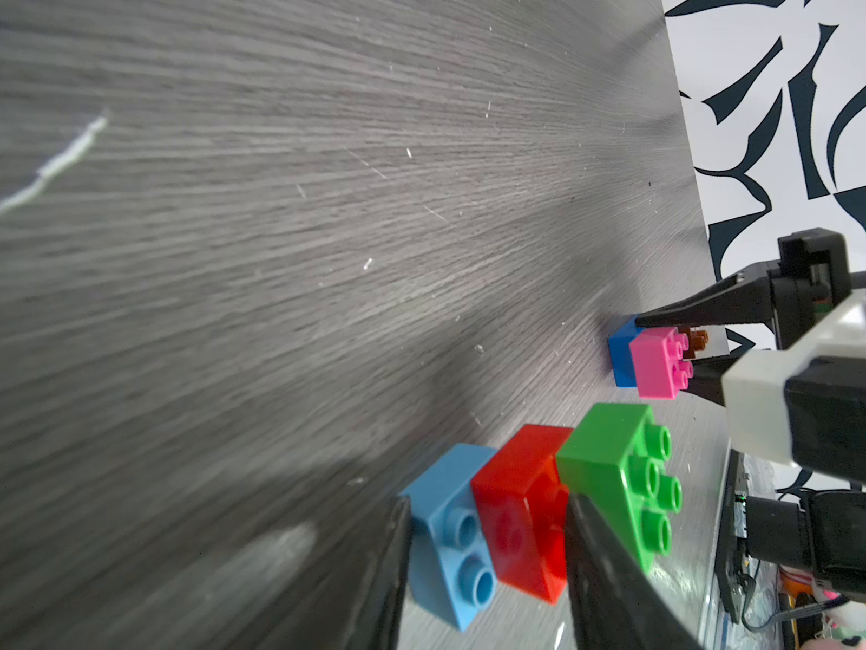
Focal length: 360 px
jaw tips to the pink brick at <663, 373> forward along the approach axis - 96 millimetres
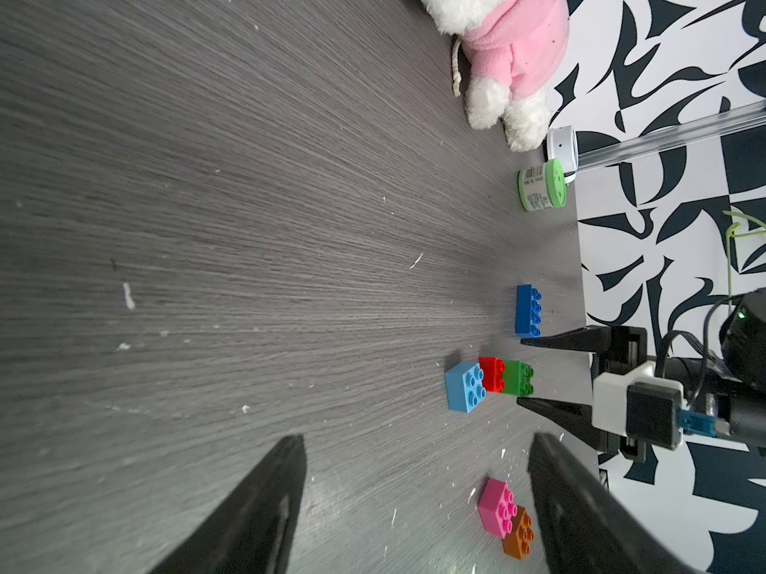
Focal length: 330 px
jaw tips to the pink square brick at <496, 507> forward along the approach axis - 117 millimetres
